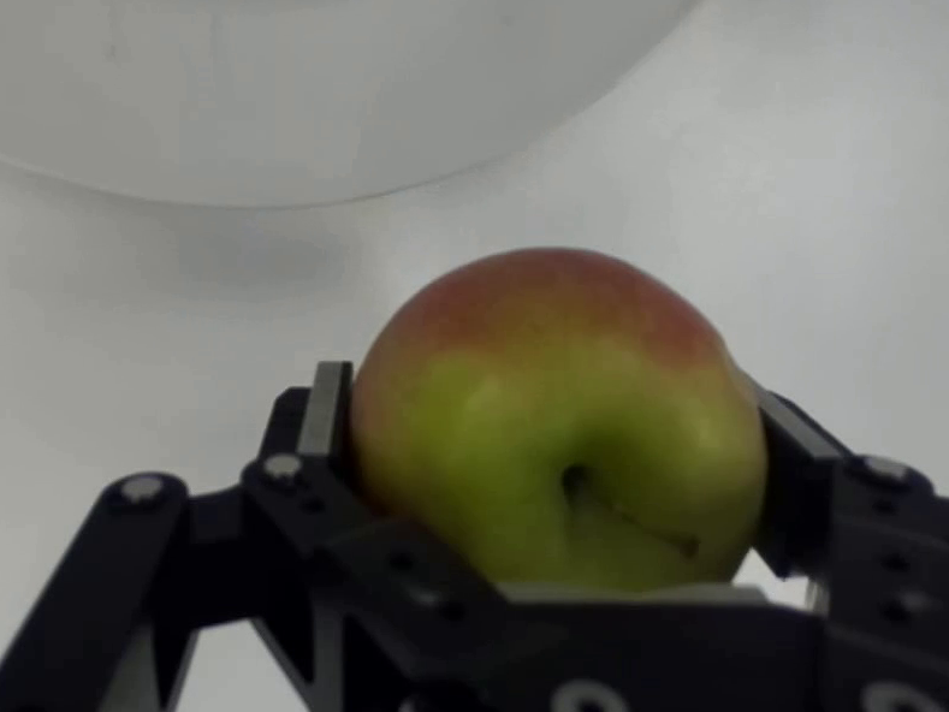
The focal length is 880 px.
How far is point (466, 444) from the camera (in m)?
0.124
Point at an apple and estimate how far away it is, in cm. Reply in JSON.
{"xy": [553, 413], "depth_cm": 12.4}
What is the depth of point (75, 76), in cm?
19.0
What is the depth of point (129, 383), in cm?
21.2
